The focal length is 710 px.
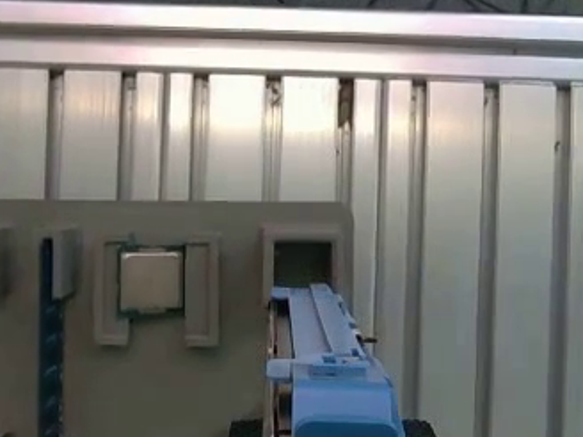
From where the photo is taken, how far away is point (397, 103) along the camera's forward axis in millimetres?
386

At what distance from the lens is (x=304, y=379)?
139mm

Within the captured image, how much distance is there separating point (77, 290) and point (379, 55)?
207mm

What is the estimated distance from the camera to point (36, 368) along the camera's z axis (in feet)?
1.163

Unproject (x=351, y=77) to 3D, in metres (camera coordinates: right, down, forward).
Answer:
(0.033, -0.078, 0.387)

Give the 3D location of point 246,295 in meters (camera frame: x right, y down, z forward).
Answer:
(-0.024, 0.041, 0.377)

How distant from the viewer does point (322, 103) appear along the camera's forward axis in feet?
1.267

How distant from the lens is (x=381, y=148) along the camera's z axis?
389 mm

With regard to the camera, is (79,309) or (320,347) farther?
(79,309)

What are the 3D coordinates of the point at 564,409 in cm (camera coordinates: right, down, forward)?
(14.9, 10.4, 39.2)

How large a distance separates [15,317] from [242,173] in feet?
0.474

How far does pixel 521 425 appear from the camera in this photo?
39.2 cm

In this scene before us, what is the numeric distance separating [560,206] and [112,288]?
0.812 feet

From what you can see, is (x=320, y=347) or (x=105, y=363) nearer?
(x=320, y=347)

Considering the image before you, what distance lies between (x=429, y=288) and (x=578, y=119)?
12.4 cm

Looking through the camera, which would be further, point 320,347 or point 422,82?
point 422,82

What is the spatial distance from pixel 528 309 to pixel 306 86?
6.81 inches

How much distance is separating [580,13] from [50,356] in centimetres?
115.7

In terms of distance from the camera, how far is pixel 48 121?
0.387m

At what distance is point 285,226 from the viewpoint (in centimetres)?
36.5

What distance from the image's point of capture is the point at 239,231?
1.237 ft
